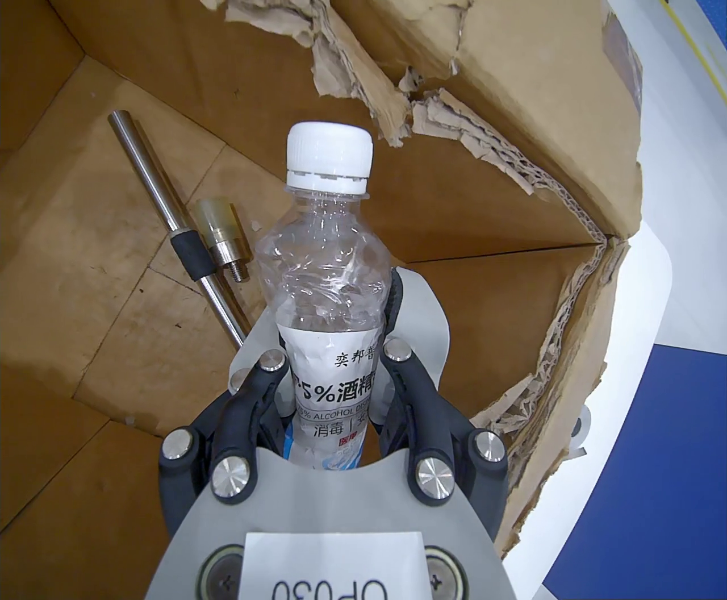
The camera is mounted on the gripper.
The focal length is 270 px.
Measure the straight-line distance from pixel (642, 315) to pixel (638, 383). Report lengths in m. Looks like 0.104 meters.
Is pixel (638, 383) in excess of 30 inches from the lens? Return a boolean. false
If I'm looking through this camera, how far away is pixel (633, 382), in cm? 36.8 centimeters or so.
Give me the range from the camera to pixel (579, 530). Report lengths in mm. 356 millimeters or so.
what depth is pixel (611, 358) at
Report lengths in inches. 13.7 inches.
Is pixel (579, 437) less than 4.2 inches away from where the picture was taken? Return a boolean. false
